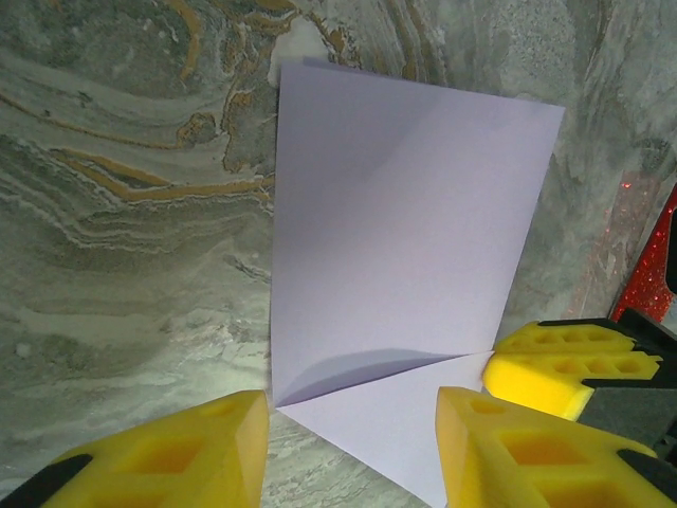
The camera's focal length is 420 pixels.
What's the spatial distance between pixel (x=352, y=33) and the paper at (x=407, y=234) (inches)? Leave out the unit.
2.8

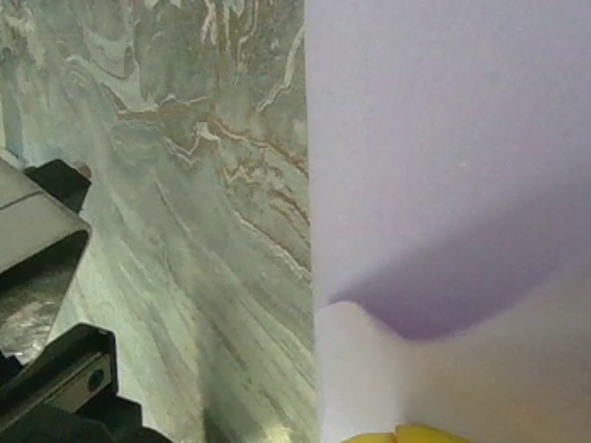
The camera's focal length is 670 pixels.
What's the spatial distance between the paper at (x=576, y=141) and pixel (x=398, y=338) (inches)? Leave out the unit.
1.7

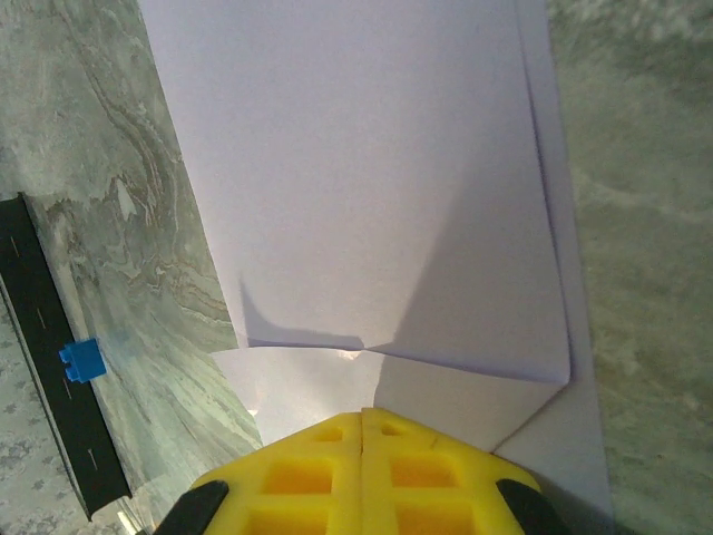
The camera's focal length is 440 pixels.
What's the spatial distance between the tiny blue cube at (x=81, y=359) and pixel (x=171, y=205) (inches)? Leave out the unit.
11.1

